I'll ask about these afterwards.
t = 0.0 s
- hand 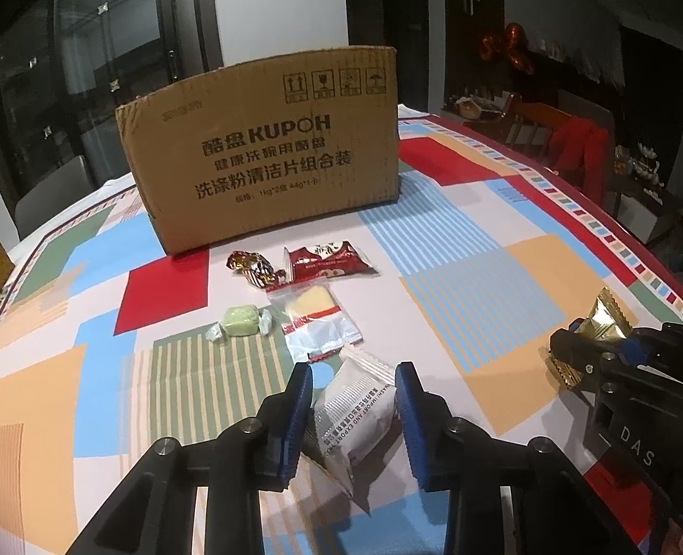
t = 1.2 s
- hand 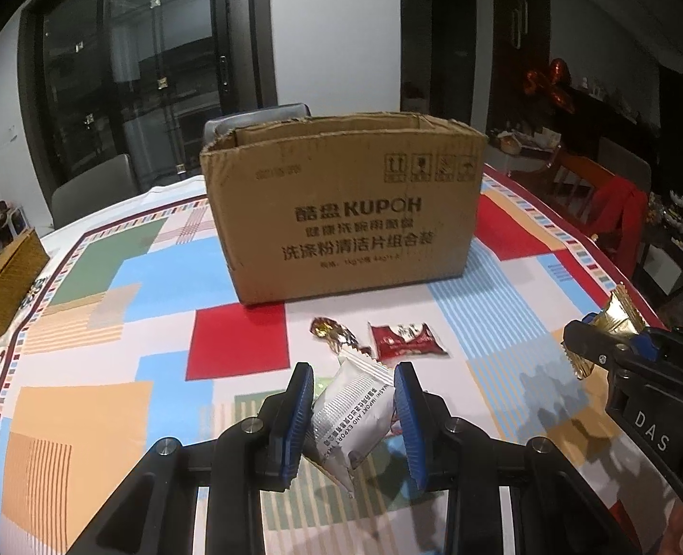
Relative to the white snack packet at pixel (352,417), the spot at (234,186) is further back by 10.2 cm.
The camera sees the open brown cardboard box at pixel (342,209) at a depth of 22.3 cm.
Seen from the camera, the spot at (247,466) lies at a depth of 5.6 cm.
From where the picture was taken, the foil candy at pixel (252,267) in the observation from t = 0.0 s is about 20.1 cm away.
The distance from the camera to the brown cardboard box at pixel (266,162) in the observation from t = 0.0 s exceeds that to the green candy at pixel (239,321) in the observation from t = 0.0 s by 4.0 cm.
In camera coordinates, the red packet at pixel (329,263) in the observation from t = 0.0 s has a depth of 20.1 cm.
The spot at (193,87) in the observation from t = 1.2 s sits 109.3 cm from the camera.
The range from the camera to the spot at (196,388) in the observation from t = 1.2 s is 20.8 cm.
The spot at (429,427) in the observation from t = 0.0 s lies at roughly 7.2 cm from the camera.
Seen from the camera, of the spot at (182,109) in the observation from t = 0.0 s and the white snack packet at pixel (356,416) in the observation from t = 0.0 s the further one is the spot at (182,109) in the observation from t = 0.0 s.
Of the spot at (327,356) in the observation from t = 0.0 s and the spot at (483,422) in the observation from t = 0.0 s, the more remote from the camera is the spot at (327,356) in the observation from t = 0.0 s.
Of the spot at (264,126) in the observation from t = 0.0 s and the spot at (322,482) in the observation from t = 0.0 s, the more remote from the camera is the spot at (264,126) in the observation from t = 0.0 s.
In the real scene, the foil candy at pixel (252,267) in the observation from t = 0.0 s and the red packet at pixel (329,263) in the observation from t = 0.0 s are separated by 5.4 cm, point to point.
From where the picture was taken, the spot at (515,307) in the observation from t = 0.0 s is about 17.7 cm away.
